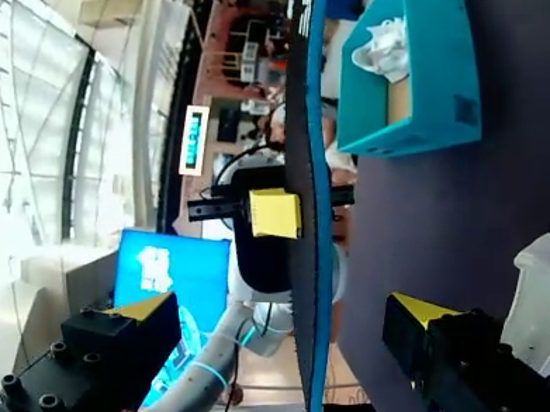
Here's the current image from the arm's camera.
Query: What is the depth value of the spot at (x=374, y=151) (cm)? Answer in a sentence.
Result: The spot at (x=374, y=151) sits 63.2 centimetres from the camera.
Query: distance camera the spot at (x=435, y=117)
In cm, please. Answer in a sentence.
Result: The spot at (x=435, y=117) appears at a camera distance of 35.6 centimetres.
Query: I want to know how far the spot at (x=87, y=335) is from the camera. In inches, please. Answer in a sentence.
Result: The spot at (x=87, y=335) lies at roughly 2.5 inches from the camera.
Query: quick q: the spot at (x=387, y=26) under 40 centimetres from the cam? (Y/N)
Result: N.
